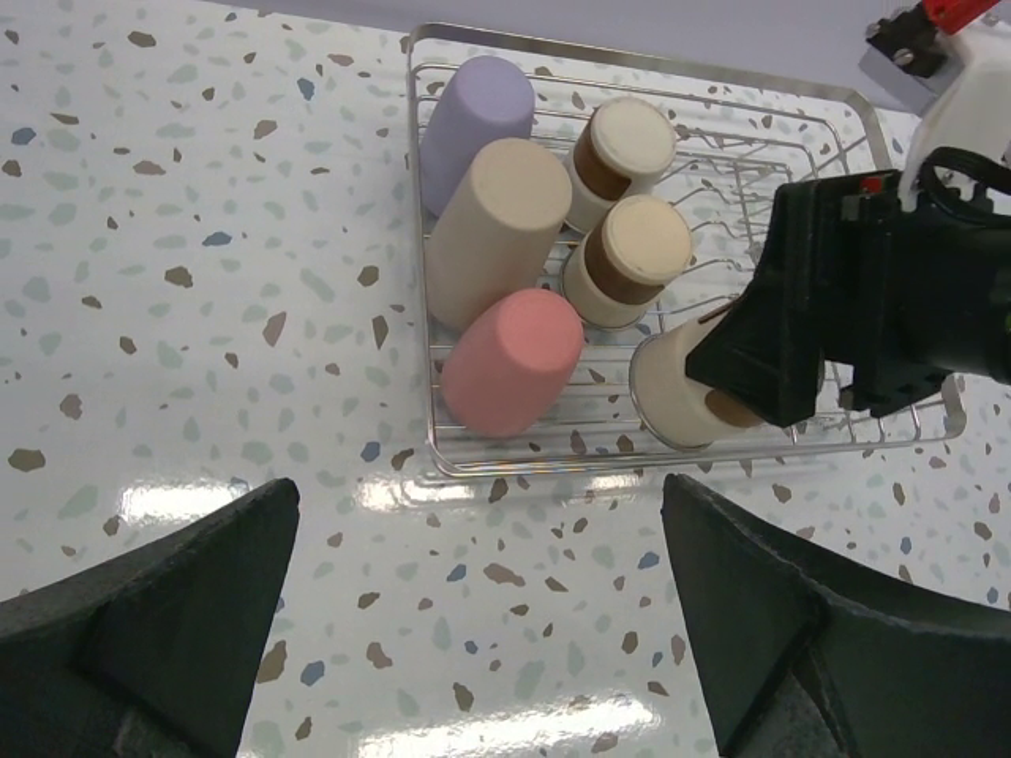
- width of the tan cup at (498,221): 67 millimeters.
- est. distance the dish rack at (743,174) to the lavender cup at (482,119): 345 millimeters.
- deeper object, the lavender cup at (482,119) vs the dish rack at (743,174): The dish rack.
